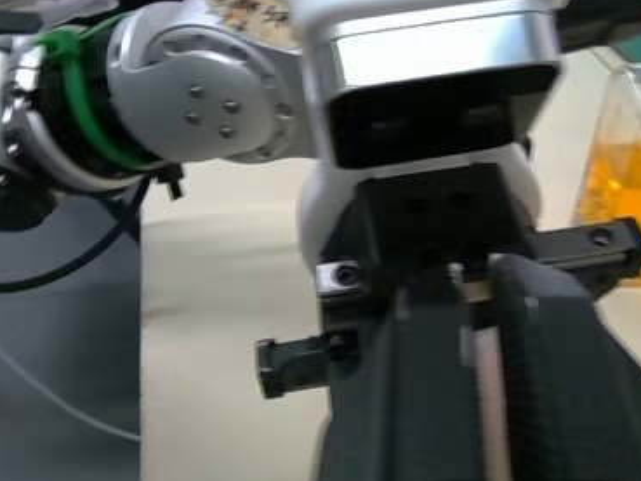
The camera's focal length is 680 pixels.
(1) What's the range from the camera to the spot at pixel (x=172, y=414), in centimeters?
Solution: 32.1 centimeters.
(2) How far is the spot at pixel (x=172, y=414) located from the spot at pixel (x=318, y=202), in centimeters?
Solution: 19.5 centimeters.
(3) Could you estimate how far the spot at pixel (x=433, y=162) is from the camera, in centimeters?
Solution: 13.8 centimeters.
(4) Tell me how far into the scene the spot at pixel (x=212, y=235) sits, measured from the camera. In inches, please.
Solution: 16.2 inches.
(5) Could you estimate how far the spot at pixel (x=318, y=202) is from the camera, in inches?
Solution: 6.3 inches.
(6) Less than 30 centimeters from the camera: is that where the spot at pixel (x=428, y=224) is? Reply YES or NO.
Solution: YES.
